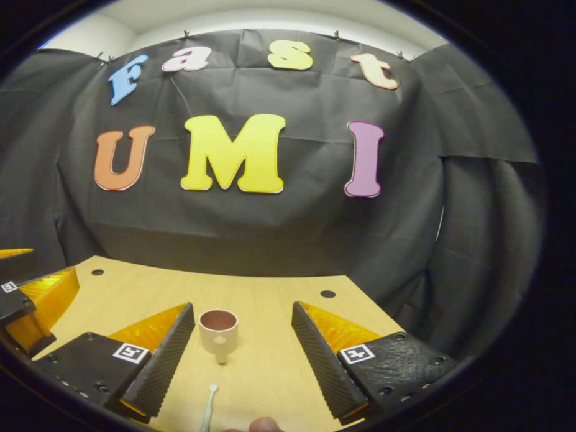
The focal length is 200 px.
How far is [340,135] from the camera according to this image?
0.648m

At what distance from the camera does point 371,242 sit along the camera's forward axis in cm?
73.0

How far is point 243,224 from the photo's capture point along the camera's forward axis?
656 millimetres

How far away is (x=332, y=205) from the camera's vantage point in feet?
2.238

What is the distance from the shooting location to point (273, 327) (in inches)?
16.38

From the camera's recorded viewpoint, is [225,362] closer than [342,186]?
Yes

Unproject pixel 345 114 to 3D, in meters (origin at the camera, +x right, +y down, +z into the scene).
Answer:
(0.238, -0.427, 0.643)

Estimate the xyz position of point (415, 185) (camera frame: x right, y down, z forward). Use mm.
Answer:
(538, -140, 698)

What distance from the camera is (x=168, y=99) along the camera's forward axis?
0.550 metres

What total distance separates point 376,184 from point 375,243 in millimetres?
252

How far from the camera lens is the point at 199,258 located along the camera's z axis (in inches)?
25.84

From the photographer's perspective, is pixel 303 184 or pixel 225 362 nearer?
pixel 225 362

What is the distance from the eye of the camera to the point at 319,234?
0.703m

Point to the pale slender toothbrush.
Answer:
(207, 409)

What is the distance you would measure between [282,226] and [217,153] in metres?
0.357

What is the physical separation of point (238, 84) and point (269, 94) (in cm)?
13.1

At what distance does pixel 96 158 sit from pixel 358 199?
1063 millimetres
